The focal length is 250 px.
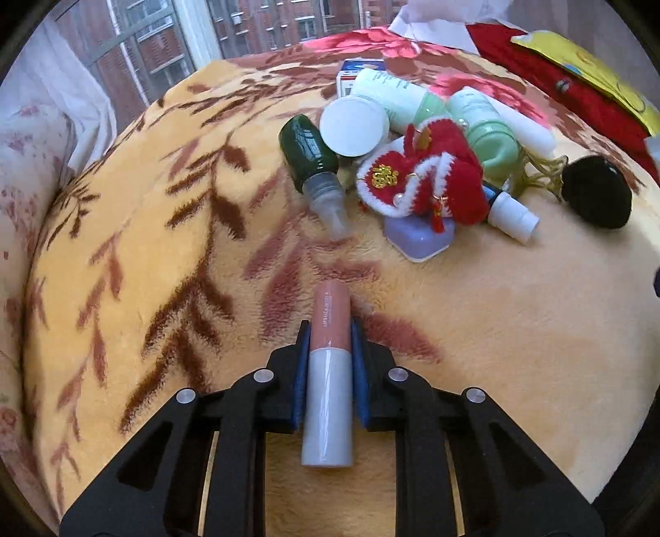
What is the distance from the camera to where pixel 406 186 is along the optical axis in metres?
0.109

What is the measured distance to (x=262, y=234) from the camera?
0.468 feet

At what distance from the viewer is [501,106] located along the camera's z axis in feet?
0.564

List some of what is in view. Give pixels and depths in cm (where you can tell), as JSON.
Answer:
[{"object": "red cloth", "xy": [556, 78]}, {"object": "red knitted ornament", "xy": [429, 182], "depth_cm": 10.4}, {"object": "flowered blanket", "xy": [144, 248], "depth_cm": 14.2}, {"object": "purple soap box", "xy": [421, 239], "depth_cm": 11.6}, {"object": "white jar lid", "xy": [353, 126], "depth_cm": 12.3}, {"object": "dark green bottle", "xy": [307, 154], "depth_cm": 13.9}]

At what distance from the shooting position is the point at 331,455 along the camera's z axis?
6.9cm

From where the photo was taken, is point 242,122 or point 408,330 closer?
point 408,330

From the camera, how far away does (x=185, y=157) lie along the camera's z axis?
19.7 cm

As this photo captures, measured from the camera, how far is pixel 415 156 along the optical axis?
0.116 m

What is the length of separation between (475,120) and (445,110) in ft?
0.089

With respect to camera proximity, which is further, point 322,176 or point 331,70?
point 331,70

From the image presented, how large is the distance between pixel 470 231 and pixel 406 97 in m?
0.112

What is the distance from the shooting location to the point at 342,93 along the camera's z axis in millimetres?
200

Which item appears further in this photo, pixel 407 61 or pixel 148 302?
pixel 407 61

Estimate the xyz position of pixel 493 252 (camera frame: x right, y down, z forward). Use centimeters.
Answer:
(8.9, -0.9, 12.0)

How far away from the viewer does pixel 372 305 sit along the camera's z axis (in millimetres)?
113

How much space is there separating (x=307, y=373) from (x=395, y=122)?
0.580 ft

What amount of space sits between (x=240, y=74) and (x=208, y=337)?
0.424m

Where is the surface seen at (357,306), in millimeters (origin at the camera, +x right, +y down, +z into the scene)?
(11, 17, 114)
